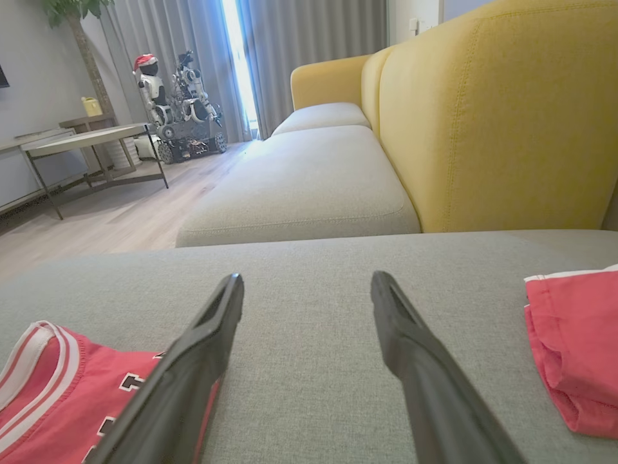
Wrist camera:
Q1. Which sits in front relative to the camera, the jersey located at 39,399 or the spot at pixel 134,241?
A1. the jersey located at 39,399

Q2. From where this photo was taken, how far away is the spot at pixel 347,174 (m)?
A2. around 0.858 m

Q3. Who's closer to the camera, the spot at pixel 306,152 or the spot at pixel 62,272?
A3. the spot at pixel 62,272

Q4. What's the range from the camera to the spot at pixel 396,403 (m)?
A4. around 0.228 m

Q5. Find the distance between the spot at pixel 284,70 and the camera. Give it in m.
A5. around 3.614 m

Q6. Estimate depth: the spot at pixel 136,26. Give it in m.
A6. around 3.491 m

